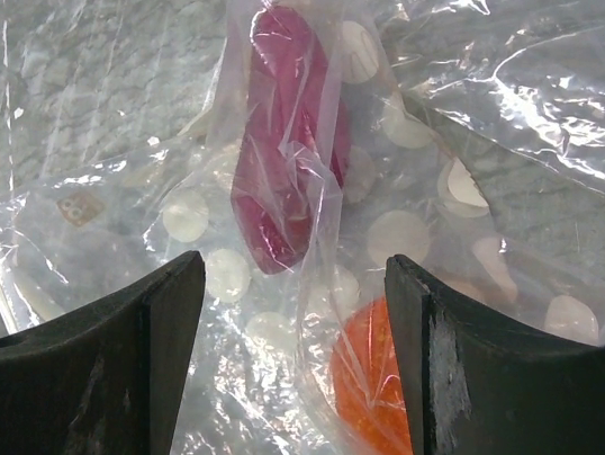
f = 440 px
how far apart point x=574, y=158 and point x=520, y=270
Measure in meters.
About 0.053m

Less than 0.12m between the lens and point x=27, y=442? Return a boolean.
True

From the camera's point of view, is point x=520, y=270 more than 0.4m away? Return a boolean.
False

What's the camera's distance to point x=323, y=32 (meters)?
About 0.204m

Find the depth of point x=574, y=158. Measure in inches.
About 7.2in

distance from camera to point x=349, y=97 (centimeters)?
About 21.4cm

